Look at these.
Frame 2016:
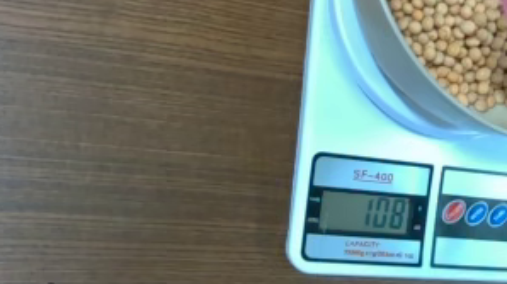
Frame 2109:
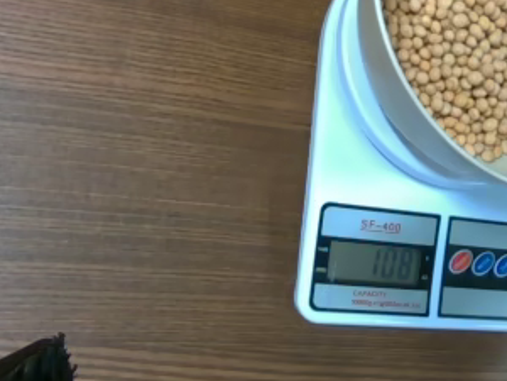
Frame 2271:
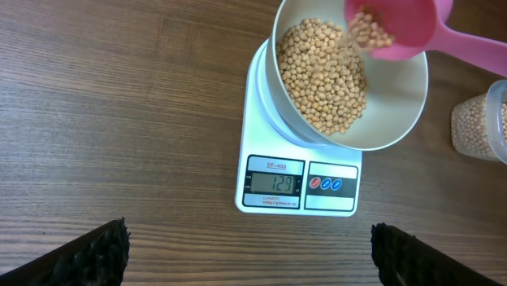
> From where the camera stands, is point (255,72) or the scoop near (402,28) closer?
The scoop near (402,28) is closer to the camera.
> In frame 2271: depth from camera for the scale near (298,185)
Somewhere near 30 centimeters.
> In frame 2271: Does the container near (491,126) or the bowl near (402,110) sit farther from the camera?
I think the container.
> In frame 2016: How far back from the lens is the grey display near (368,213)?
It's about 28 centimeters away.
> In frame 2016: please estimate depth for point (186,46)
The camera is 29 centimeters from point (186,46).
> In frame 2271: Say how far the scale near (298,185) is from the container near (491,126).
Just about 27 centimeters.
